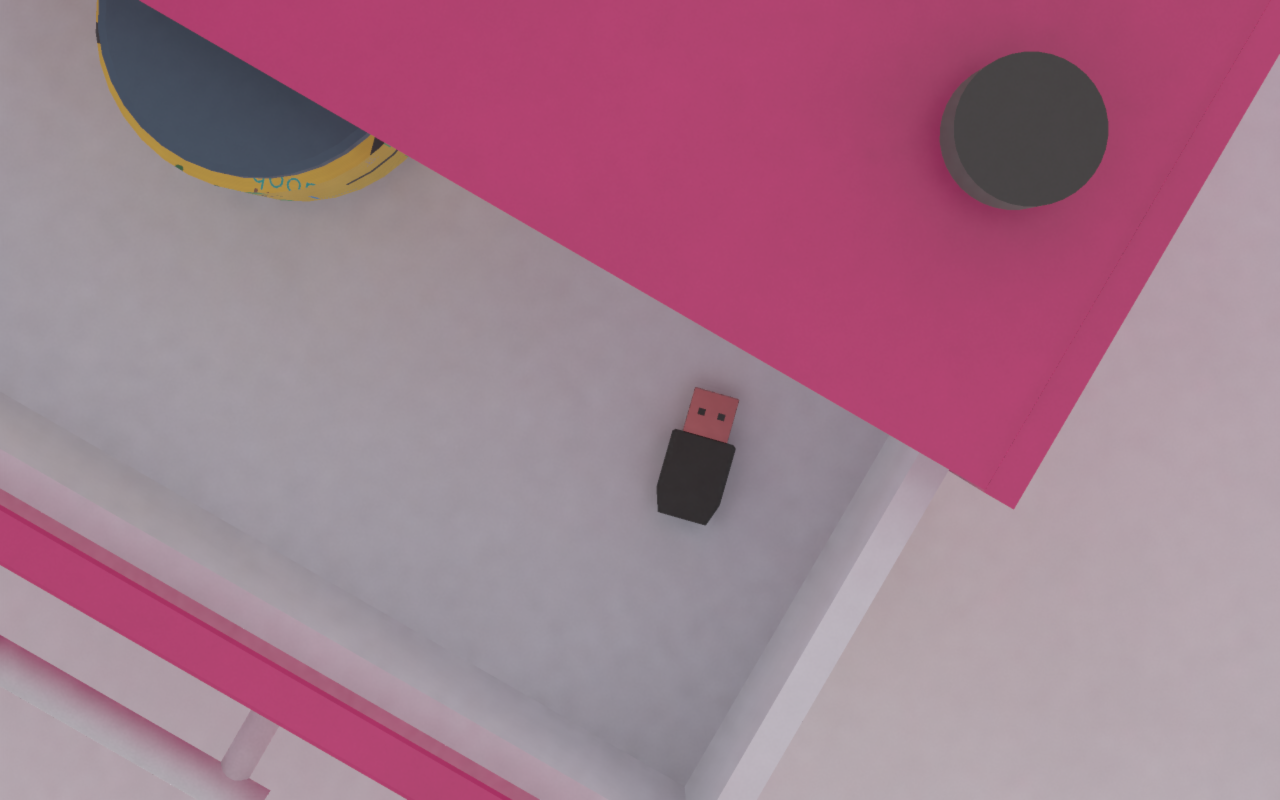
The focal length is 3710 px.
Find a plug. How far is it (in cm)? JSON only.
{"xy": [698, 459], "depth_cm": 96.1}
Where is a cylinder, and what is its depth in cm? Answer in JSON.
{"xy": [1024, 131], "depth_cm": 79.1}
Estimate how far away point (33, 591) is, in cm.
140.4
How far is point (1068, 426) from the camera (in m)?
1.402
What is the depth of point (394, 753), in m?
0.843
